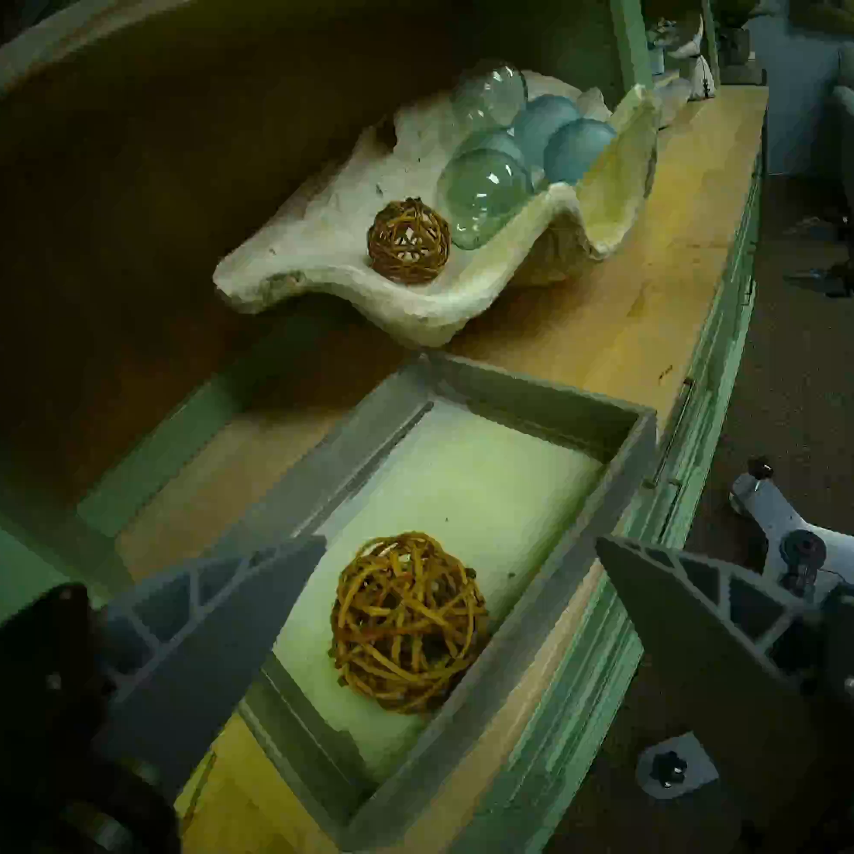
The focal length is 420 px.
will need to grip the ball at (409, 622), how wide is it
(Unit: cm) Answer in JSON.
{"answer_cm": 7.4}

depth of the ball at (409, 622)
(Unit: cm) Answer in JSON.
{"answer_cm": 17.8}

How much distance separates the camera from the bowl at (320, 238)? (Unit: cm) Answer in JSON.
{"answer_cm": 39.3}

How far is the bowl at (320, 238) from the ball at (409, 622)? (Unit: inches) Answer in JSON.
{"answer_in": 14.2}

